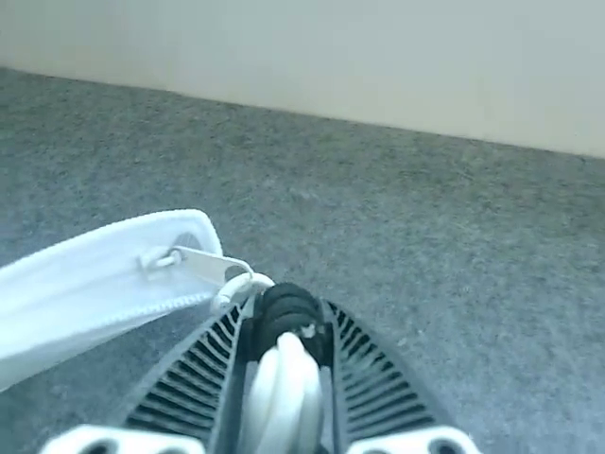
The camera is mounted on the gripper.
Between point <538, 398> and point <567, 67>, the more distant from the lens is point <567, 67>.
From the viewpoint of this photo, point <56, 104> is 484 mm away.
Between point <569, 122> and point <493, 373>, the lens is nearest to point <493, 373>.
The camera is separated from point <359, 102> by 467 mm.
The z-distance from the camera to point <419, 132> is 453 mm.
